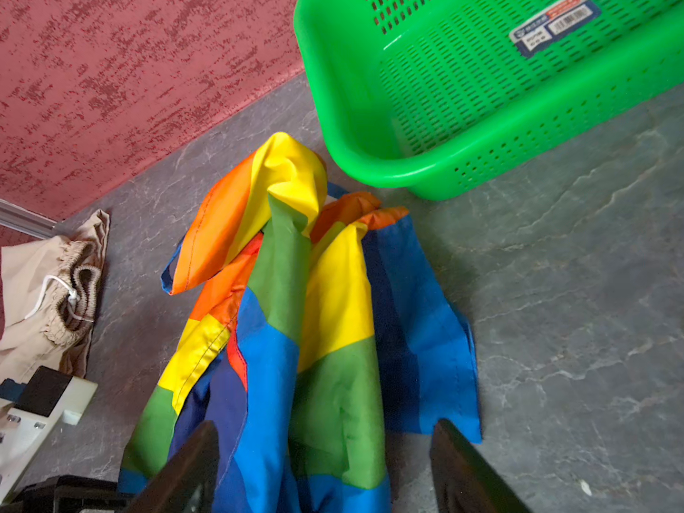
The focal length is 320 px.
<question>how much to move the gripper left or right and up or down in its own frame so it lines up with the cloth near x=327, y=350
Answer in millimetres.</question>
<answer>Go 6 millimetres right and 43 millimetres down.</answer>
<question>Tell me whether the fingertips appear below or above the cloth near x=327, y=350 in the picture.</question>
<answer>The fingertips appear below the cloth near x=327, y=350 in the picture.</answer>
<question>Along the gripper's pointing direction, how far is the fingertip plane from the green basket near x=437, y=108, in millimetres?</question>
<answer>About 253 millimetres along the axis.</answer>
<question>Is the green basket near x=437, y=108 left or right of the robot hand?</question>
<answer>Right, I think.</answer>
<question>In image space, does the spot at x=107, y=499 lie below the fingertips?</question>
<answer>Yes.</answer>
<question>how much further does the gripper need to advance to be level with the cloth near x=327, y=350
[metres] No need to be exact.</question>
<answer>The cloth near x=327, y=350 is 0.08 metres ahead.</answer>
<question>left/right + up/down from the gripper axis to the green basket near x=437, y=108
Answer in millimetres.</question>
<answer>It's 111 millimetres right and 69 millimetres up.</answer>
